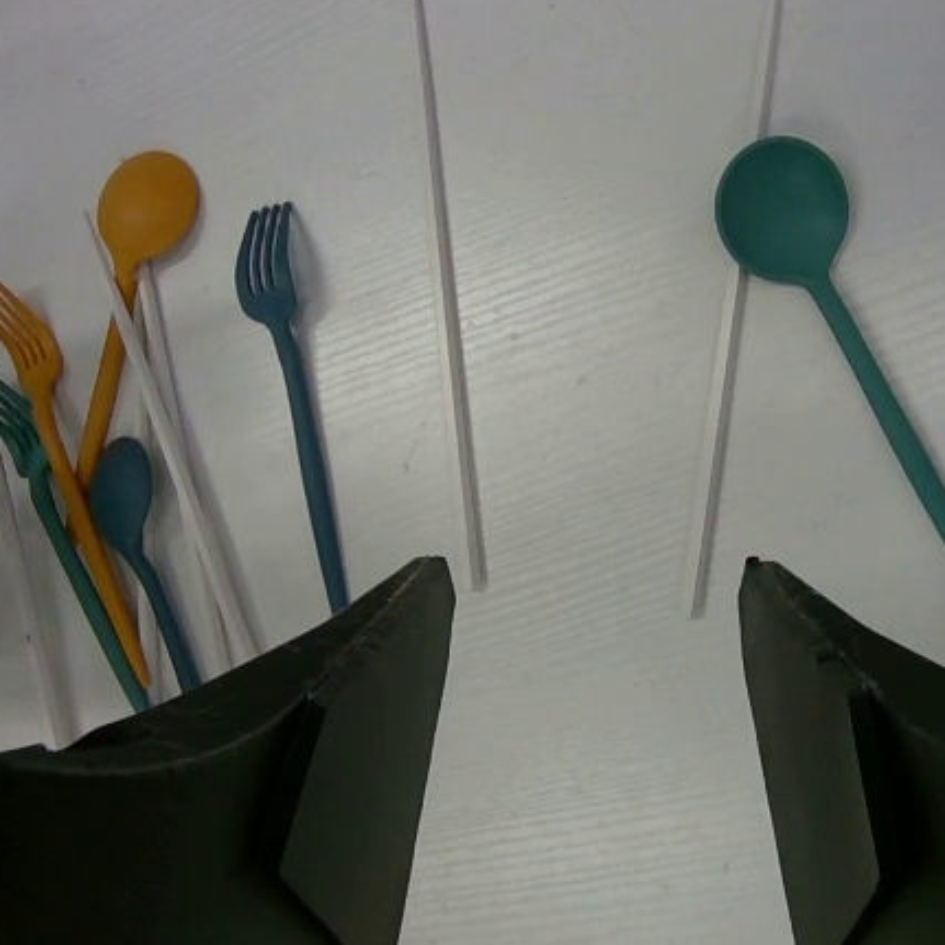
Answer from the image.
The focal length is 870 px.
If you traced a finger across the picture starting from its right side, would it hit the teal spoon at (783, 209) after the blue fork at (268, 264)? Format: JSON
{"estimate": "no"}
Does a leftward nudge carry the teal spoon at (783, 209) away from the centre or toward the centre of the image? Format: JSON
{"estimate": "toward the centre"}
